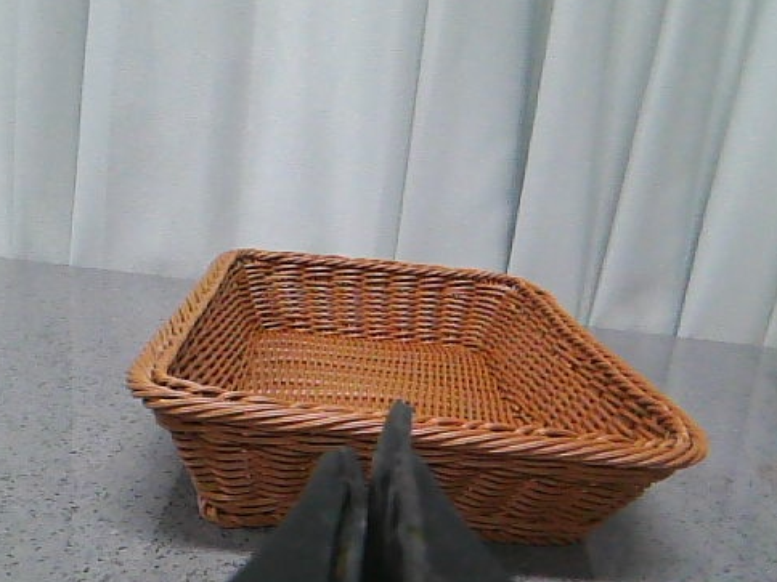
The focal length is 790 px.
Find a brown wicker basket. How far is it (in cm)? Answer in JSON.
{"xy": [283, 363], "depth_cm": 53.4}
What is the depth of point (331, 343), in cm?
59.2
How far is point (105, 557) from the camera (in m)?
0.306
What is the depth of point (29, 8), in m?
0.709
